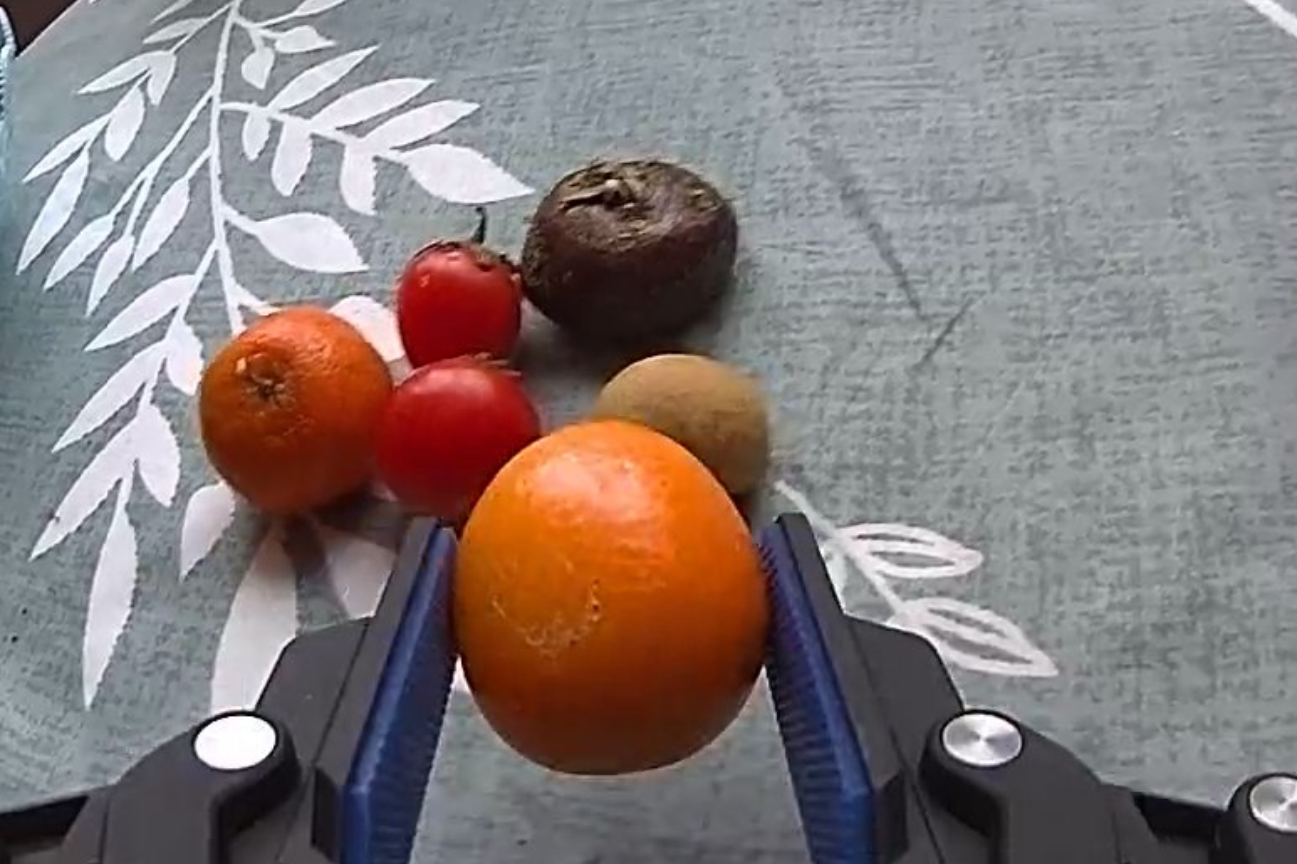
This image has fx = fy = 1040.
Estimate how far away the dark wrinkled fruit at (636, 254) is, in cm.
20.0
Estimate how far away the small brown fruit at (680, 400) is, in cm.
16.7
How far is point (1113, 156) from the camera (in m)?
0.20
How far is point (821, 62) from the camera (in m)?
0.24
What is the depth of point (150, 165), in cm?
31.1
